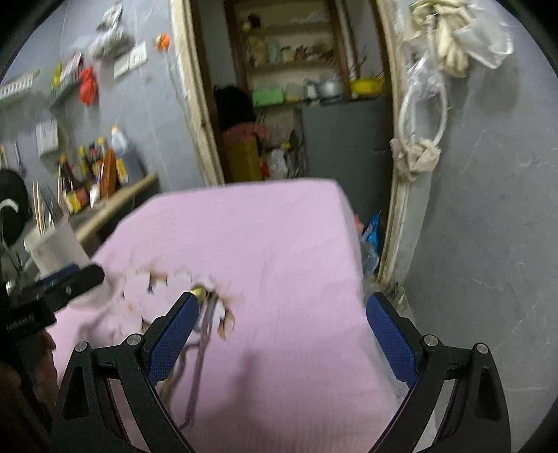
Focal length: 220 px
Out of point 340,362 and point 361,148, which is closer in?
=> Point 340,362.
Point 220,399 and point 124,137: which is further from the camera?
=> Point 124,137.
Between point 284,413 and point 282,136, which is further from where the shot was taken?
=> Point 282,136.
